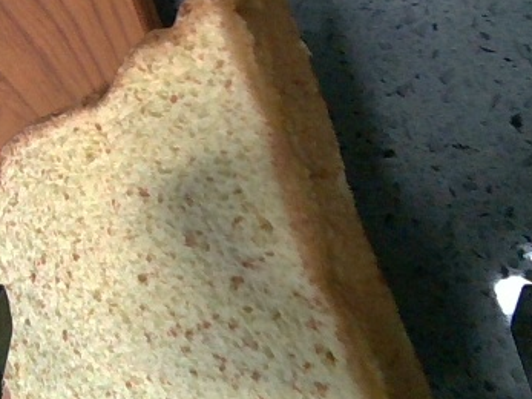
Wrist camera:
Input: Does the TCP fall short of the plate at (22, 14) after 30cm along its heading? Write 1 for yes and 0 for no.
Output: 0
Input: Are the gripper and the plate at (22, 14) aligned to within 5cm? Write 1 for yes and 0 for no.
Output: 0
